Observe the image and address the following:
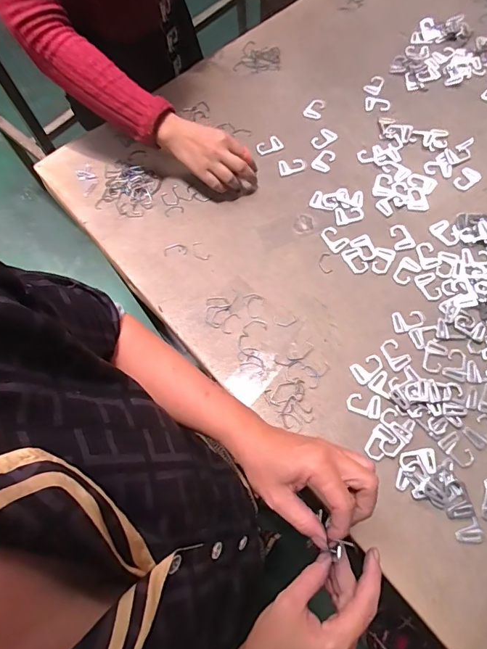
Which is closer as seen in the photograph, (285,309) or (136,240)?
(285,309)

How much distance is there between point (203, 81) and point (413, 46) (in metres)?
0.41

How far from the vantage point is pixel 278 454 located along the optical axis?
357 mm

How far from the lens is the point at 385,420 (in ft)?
1.73

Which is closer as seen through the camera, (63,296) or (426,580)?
(63,296)

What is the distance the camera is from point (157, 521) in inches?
11.44

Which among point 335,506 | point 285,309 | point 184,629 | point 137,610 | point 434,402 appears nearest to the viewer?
point 137,610

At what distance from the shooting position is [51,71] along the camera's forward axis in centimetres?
60.9

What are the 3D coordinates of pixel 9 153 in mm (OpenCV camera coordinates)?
(-984, -723, 1829)

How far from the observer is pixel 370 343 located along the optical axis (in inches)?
22.28

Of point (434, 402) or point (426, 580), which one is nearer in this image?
point (426, 580)

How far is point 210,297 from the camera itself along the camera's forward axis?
61.0 cm

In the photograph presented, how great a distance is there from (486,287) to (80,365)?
0.54 m

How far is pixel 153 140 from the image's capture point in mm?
650

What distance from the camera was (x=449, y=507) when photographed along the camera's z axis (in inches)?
18.83

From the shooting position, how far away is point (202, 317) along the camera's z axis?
599 millimetres

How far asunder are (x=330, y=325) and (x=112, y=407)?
35.0cm

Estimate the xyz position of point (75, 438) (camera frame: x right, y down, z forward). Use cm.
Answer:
(-10.4, 7.1, 26.2)

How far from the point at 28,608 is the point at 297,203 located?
0.59 m

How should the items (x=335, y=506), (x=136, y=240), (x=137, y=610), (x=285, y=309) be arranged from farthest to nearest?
(x=136, y=240) > (x=285, y=309) > (x=335, y=506) > (x=137, y=610)

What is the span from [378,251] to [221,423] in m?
0.38

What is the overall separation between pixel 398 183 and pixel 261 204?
0.734 feet

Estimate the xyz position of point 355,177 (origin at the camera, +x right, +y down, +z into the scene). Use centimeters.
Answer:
(18.5, -24.0, 68.4)
